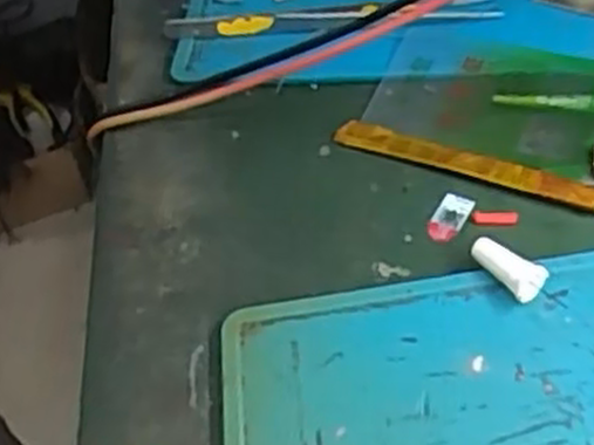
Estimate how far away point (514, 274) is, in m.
0.28
